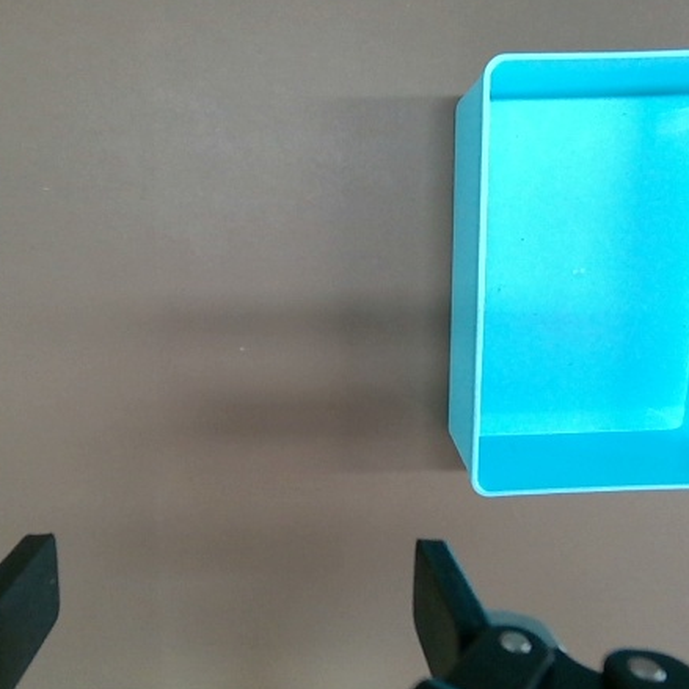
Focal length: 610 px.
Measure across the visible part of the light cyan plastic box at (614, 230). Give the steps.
Actual size ≈ 32.0 cm
Edges: (614, 54), (614, 488)
Size in the image = 488 − 54 = 434 px
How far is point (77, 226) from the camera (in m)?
0.524
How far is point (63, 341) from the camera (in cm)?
54.3
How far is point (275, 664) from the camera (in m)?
0.608
